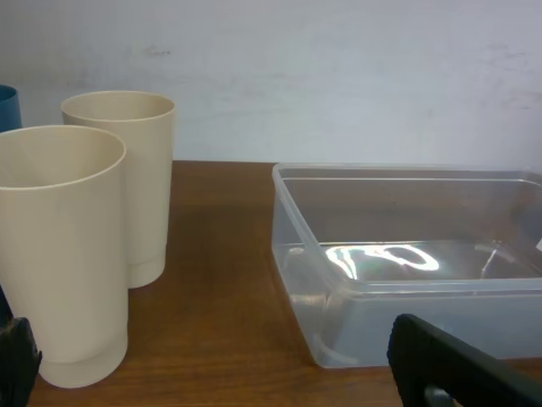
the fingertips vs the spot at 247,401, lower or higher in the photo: higher
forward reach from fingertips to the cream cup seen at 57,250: 3.6 in
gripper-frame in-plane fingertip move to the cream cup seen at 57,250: left: 3.2 in / down: 1.3 in
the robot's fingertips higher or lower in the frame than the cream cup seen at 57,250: lower
